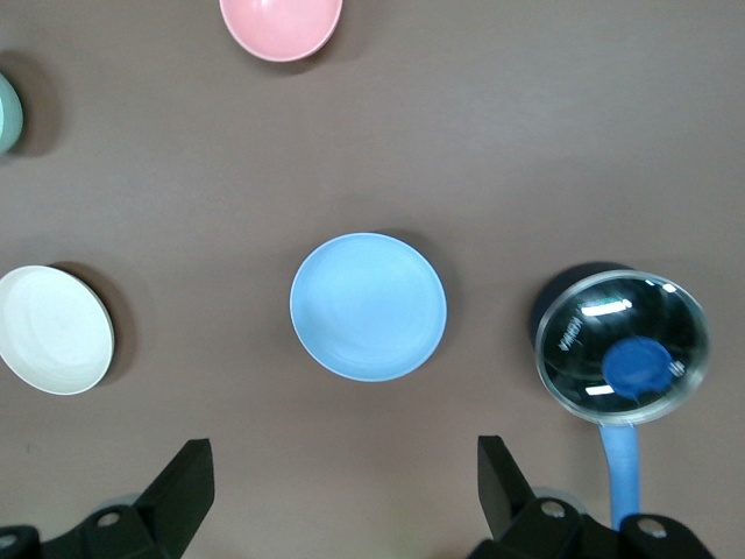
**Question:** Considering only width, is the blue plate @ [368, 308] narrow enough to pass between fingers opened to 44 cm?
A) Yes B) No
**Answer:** A) Yes

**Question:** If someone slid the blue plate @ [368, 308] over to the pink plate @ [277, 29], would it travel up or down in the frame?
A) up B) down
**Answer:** A) up

